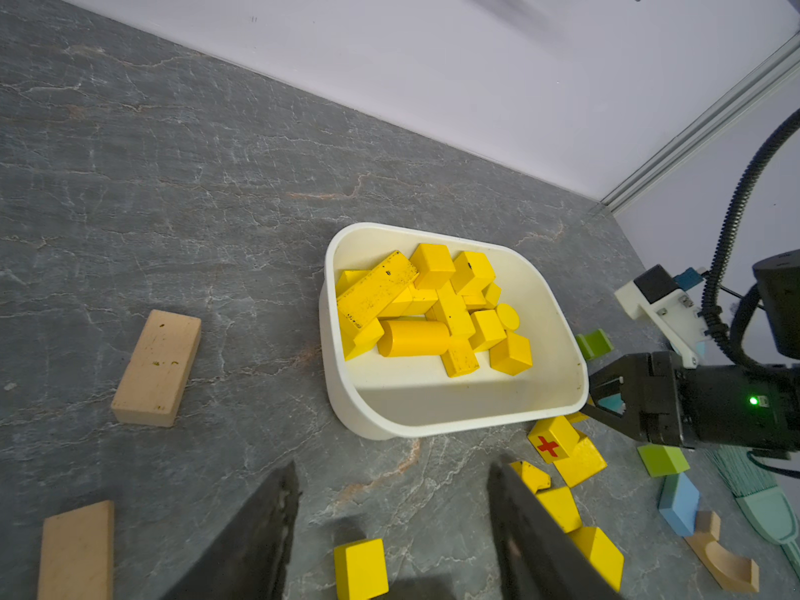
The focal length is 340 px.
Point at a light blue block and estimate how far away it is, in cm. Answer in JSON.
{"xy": [679, 501], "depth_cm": 35.5}
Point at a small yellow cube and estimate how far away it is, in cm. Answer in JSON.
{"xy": [359, 565], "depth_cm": 19.7}
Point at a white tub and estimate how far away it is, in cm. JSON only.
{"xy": [392, 396], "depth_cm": 28.6}
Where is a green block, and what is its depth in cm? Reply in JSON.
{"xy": [662, 459], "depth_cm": 36.9}
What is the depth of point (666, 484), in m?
0.375
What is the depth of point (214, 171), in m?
0.327
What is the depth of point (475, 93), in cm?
54.0
